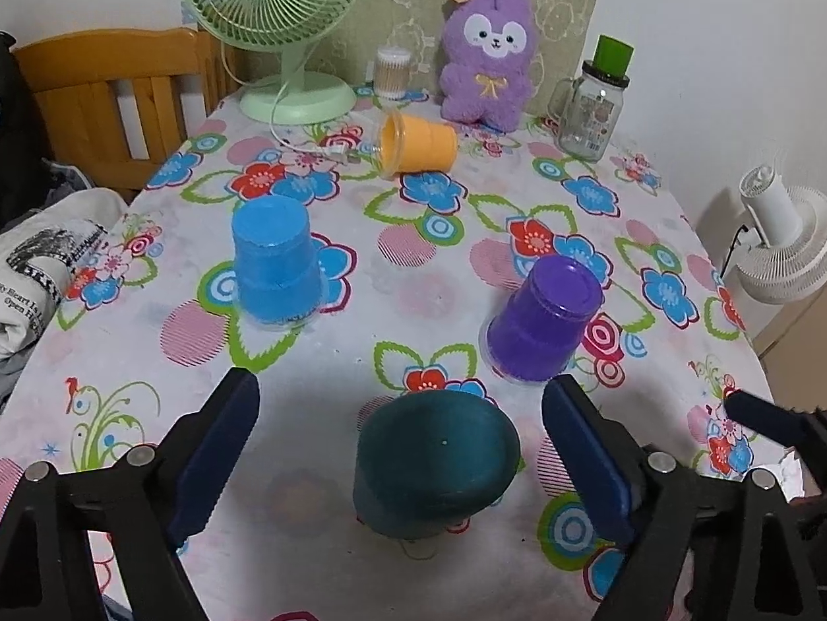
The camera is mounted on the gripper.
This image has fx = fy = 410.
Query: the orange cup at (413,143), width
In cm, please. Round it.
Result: 6cm
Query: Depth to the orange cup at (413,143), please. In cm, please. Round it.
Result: 41cm
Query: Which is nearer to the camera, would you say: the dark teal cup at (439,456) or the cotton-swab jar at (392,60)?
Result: the dark teal cup
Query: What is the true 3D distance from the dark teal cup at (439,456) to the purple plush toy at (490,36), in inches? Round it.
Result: 22in
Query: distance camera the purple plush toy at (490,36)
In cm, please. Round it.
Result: 50cm
